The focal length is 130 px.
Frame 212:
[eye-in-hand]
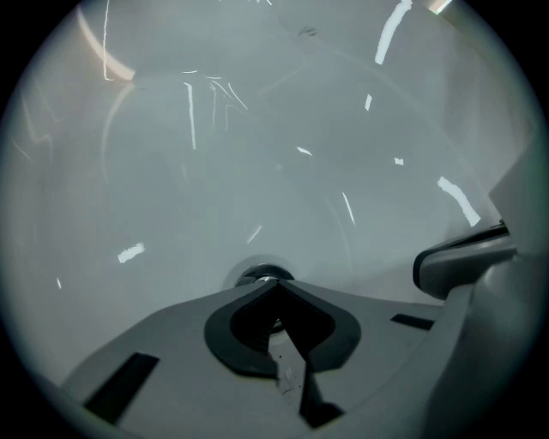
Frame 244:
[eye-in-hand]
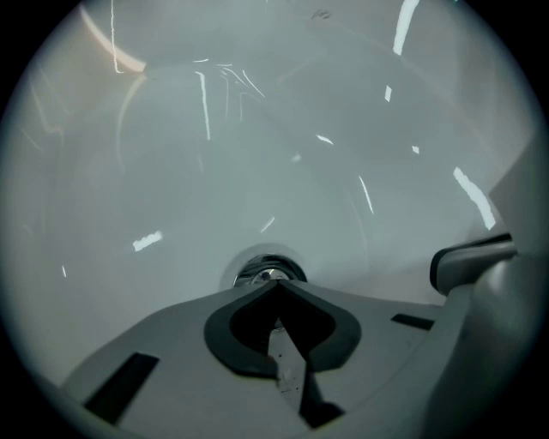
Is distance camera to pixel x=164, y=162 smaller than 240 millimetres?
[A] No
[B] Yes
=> B
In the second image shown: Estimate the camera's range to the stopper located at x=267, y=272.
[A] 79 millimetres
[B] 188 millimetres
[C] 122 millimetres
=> C
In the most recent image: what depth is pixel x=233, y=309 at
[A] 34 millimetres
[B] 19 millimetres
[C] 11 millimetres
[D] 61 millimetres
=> D
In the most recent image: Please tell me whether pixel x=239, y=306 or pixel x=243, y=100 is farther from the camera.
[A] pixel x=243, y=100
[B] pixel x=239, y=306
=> A
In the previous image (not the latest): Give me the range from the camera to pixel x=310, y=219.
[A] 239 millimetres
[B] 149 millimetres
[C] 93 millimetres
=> B
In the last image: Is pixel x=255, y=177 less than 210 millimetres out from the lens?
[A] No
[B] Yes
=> B
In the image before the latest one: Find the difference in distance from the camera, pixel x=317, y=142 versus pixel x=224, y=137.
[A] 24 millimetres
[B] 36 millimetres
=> A
